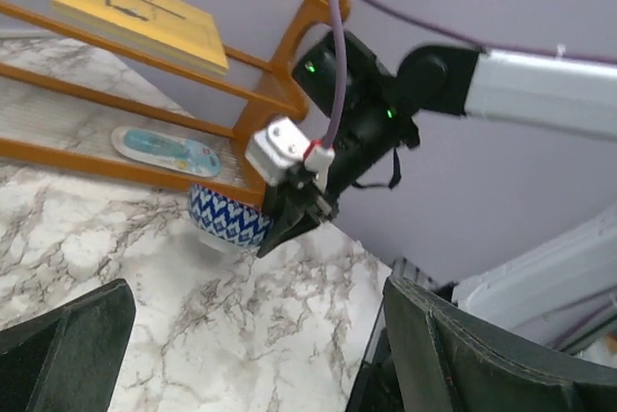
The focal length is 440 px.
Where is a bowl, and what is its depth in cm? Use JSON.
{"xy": [228, 224], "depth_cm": 45.1}
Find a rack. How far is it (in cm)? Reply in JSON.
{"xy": [276, 96], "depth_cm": 65.8}
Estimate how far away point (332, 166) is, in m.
0.427
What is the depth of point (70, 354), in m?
0.103
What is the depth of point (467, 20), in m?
0.611
